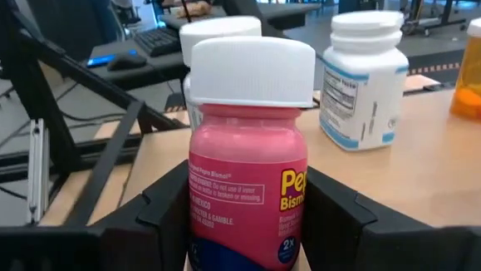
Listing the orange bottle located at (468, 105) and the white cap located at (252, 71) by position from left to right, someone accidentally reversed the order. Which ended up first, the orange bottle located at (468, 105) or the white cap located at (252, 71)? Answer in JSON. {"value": "the orange bottle"}
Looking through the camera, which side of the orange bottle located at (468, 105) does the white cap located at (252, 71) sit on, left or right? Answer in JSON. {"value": "left"}
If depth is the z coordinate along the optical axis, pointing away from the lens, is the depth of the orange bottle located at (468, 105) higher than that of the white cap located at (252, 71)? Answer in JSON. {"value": "yes"}
